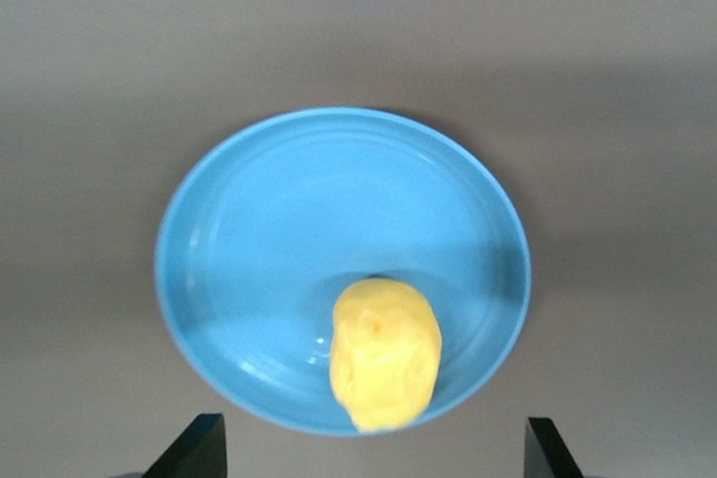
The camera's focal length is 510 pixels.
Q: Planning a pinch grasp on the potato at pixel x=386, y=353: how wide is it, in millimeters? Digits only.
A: 60
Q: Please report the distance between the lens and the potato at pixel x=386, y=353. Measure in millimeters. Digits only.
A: 263
